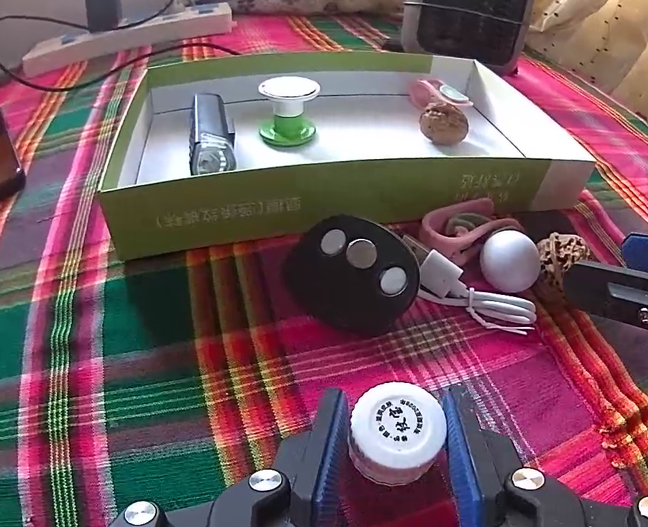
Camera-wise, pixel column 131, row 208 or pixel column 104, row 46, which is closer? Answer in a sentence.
Measured from the camera, the closer of pixel column 131, row 208 and pixel column 104, row 46 is pixel column 131, row 208.
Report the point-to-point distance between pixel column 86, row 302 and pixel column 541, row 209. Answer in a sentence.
The direct distance between pixel column 86, row 302 and pixel column 541, row 209 works out to 228 mm.
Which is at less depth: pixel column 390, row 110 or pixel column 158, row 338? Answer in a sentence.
Between pixel column 390, row 110 and pixel column 158, row 338, the one more in the foreground is pixel column 158, row 338.
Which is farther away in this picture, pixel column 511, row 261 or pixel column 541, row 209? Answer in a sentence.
As for pixel column 511, row 261 and pixel column 541, row 209, the farther away is pixel column 541, row 209.
